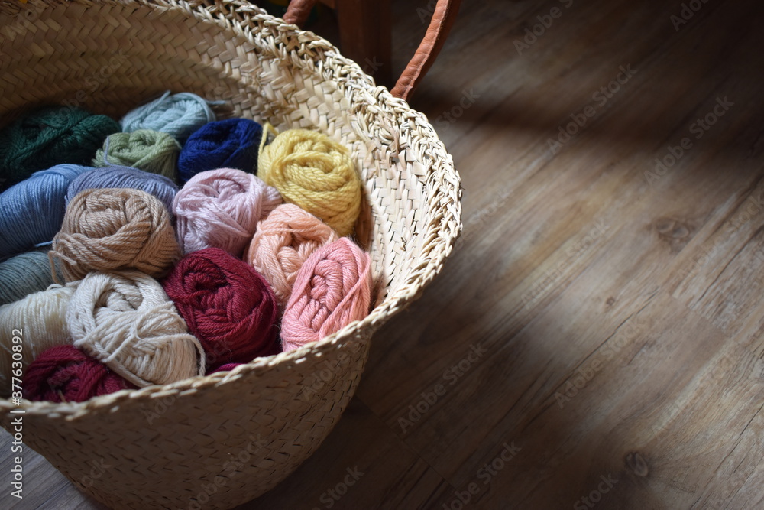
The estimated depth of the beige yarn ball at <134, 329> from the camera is 0.478 m.
